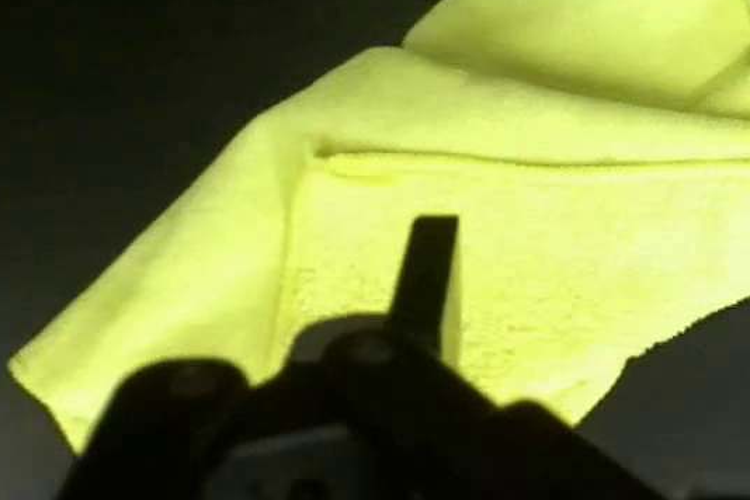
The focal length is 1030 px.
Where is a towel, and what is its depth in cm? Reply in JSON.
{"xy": [673, 117], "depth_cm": 33.3}
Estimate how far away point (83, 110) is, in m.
0.358
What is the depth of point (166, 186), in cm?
35.5
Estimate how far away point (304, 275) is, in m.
0.332
